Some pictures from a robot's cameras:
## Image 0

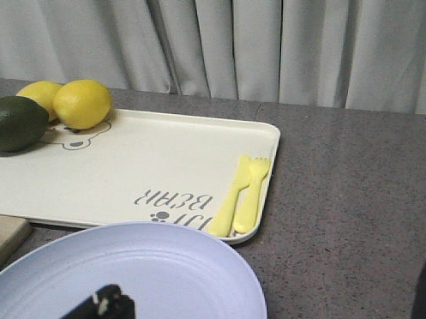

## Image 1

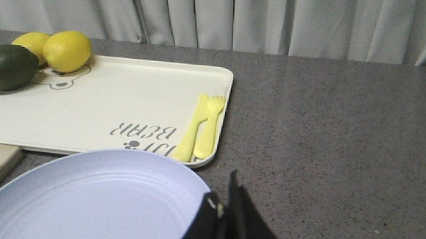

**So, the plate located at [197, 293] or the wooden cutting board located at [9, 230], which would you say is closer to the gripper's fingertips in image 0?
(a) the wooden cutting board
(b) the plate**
(b) the plate

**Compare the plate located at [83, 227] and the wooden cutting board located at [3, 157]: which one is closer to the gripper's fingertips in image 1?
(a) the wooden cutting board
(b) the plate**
(b) the plate

